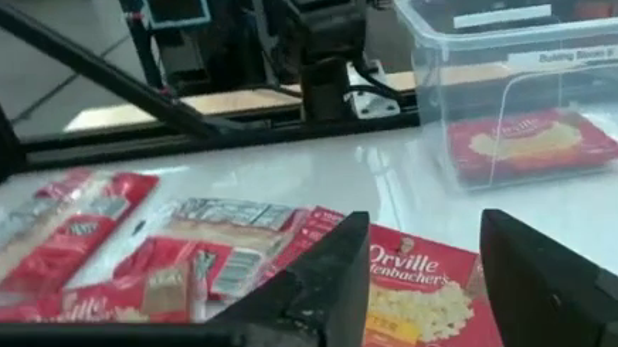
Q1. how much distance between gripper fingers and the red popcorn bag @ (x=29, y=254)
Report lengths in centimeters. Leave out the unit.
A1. 37.4

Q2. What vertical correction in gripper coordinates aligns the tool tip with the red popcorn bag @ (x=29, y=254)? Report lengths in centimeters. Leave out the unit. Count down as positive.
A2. 14.3

